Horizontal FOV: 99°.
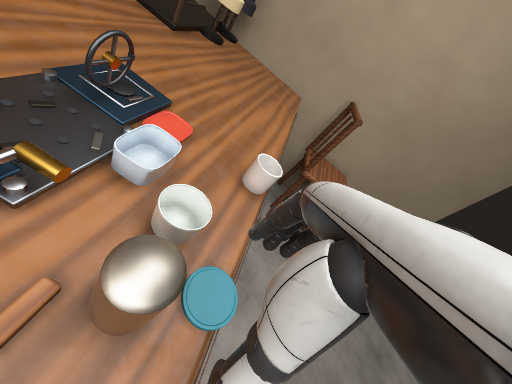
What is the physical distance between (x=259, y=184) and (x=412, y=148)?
1702 mm

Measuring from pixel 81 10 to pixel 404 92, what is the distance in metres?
1.81

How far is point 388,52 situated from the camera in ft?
4.71

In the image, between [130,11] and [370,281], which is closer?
[370,281]

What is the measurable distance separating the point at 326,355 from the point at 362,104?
1.74m

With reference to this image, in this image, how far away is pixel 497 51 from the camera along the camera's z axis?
1.30m

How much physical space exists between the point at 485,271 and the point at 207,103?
2.751 ft

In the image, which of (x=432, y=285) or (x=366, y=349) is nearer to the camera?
(x=432, y=285)

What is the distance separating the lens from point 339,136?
55.35 inches

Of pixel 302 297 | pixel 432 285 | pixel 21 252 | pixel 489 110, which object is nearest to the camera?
pixel 432 285

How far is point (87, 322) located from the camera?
281 millimetres

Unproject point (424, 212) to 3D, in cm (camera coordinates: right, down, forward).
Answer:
(155.8, 19.0, 201.6)

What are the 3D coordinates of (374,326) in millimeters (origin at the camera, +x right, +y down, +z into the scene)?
(954, 1082, 1754)

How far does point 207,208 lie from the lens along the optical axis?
0.43 metres

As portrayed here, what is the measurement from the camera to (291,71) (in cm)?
164.1

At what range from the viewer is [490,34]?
4.174 ft

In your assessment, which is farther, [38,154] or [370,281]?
[38,154]

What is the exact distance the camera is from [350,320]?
92 millimetres

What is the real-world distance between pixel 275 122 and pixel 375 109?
103.8 centimetres

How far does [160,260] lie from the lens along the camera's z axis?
0.25 m

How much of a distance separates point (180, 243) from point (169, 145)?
233 mm

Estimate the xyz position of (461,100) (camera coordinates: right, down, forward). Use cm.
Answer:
(139.5, -62.1, 148.0)

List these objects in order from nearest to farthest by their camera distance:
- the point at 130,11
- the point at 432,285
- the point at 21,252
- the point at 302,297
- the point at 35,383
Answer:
the point at 432,285
the point at 302,297
the point at 35,383
the point at 21,252
the point at 130,11
